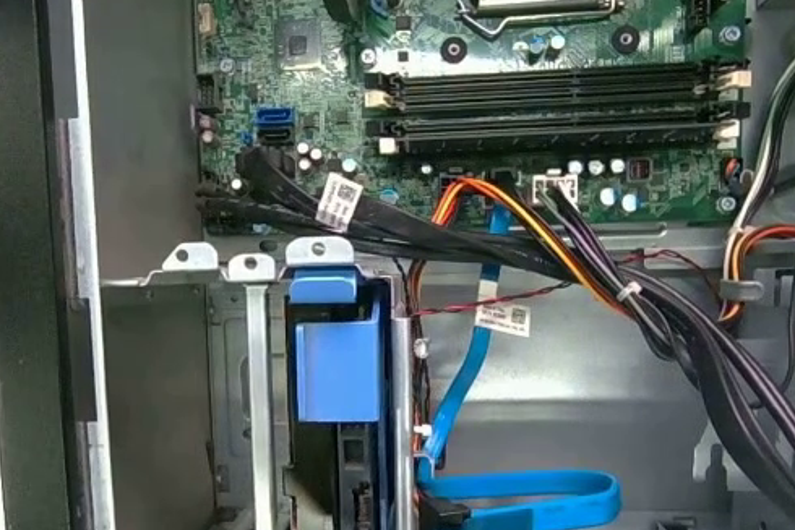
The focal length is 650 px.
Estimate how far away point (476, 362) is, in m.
0.256
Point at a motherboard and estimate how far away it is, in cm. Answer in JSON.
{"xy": [406, 67], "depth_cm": 29.3}
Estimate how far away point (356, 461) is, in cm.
17.6
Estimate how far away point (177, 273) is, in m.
0.173
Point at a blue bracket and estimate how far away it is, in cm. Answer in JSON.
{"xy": [580, 490], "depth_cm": 19.8}
